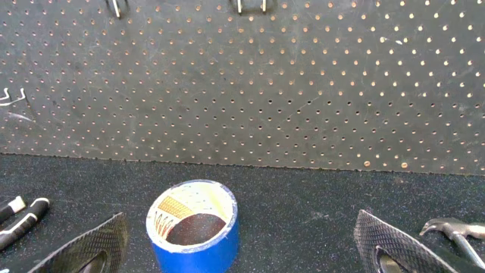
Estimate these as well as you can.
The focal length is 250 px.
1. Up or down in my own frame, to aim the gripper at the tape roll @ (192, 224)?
Down.
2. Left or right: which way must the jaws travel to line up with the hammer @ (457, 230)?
Right.
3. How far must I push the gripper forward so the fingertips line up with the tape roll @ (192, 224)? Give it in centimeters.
About 13.1 centimeters.
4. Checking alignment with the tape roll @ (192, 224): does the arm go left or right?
Left.
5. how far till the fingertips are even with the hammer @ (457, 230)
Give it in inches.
About 4.4 inches.
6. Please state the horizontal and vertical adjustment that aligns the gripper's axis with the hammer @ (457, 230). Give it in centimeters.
Right: 22.3 centimeters, down: 13.1 centimeters.
